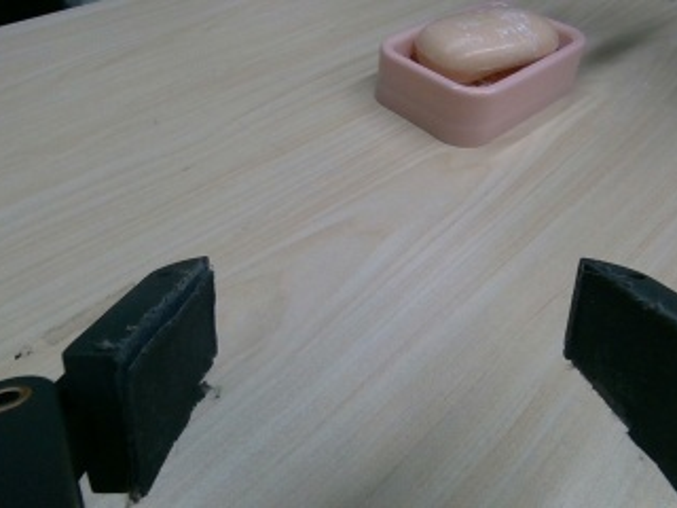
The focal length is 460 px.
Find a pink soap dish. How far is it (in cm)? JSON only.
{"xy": [464, 113], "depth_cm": 25.7}
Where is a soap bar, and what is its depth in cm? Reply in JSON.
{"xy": [483, 41], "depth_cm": 26.5}
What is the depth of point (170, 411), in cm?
7.5
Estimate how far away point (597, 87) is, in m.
0.31
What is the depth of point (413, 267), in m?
0.21
